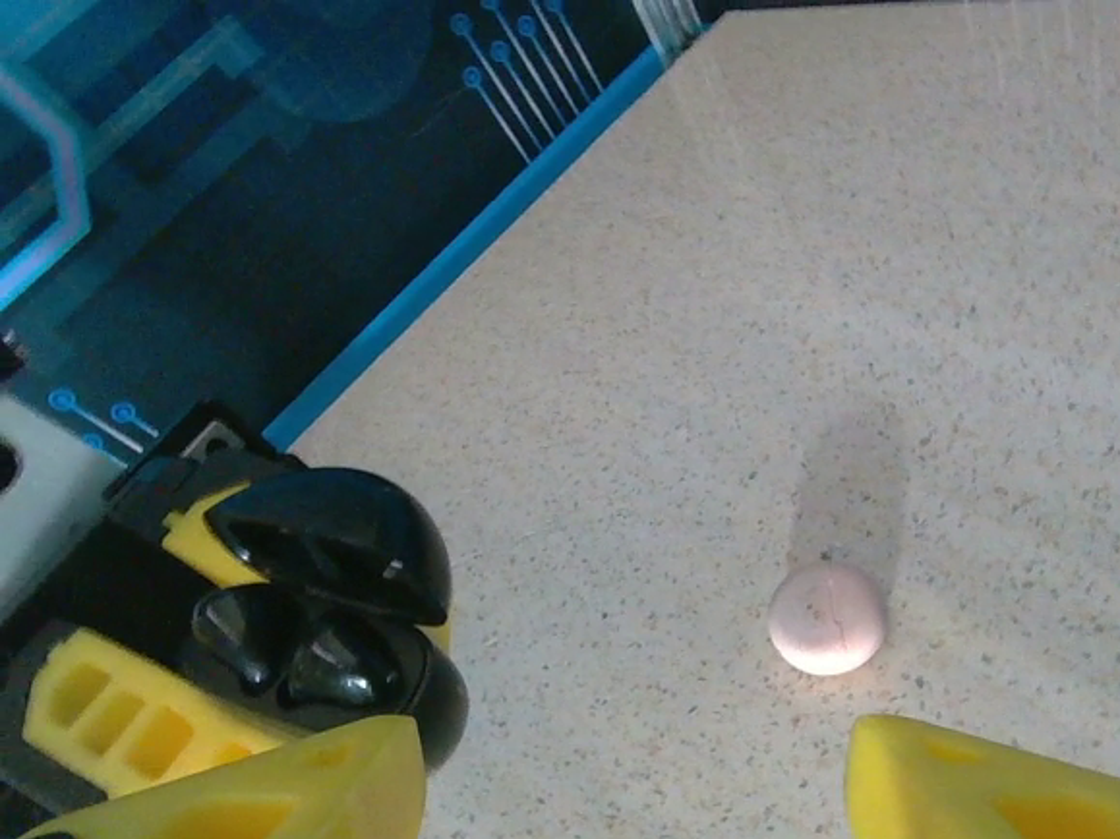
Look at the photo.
The small pale blob @ (826,609) — how wide is it in reality? Use centimeters. Roughly is fine. Number only. 5
